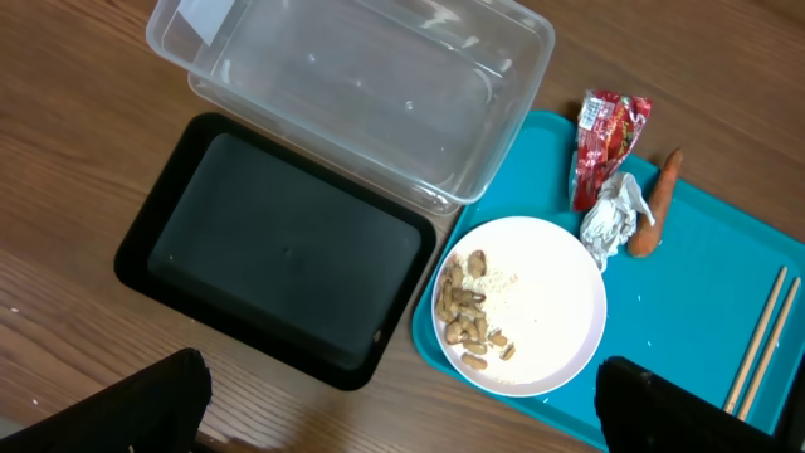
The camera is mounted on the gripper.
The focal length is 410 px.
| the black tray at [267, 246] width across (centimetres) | 19.9 |
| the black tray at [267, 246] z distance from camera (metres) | 0.429 |
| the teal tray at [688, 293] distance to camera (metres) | 0.460 |
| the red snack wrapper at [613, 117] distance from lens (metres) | 0.425 |
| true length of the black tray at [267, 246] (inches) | 11.1 |
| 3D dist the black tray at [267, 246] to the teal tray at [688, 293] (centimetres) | 47.2 |
